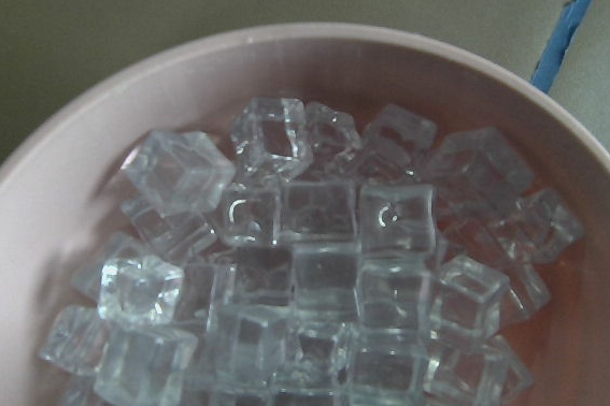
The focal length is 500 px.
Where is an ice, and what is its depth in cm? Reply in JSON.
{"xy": [179, 171], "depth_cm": 15.6}
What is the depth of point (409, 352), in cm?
16.6
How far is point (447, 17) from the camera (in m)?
0.221
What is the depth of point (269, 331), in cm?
16.4
